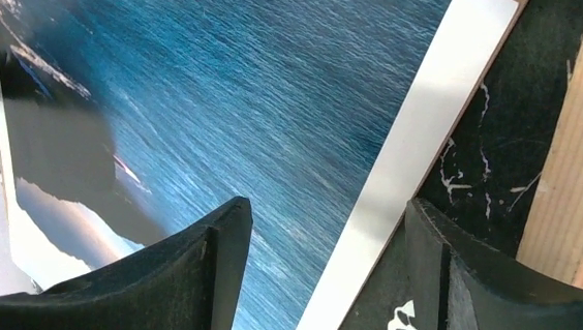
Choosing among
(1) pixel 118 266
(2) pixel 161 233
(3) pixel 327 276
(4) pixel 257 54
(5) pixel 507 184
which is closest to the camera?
(1) pixel 118 266

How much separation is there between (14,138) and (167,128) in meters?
0.197

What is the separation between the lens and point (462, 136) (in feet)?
0.425

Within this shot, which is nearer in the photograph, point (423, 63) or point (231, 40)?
point (423, 63)

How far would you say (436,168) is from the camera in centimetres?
13.9

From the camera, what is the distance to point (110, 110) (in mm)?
249

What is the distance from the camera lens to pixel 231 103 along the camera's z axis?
7.26 inches

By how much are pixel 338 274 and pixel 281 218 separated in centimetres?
3.4

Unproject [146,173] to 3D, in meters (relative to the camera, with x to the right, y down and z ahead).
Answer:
(-0.076, 0.004, 0.250)

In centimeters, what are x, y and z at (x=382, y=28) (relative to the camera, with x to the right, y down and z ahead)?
(2.8, -4.1, 13.3)

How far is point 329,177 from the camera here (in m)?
0.167

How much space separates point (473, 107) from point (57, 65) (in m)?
0.237

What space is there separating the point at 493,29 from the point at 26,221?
416 mm

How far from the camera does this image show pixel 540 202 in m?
0.115

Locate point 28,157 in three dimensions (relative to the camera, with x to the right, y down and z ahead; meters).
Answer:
(-0.191, -0.006, 0.353)

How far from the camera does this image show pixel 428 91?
132mm

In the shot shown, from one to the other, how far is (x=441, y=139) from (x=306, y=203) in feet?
0.216

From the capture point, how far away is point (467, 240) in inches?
3.89

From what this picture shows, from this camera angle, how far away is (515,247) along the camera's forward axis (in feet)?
0.431

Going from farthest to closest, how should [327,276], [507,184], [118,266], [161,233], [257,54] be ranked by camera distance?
[161,233] > [327,276] > [257,54] > [507,184] > [118,266]

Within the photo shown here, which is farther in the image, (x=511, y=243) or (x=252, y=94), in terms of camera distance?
(x=252, y=94)

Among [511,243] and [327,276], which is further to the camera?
[327,276]

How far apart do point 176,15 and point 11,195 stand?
1.004 ft
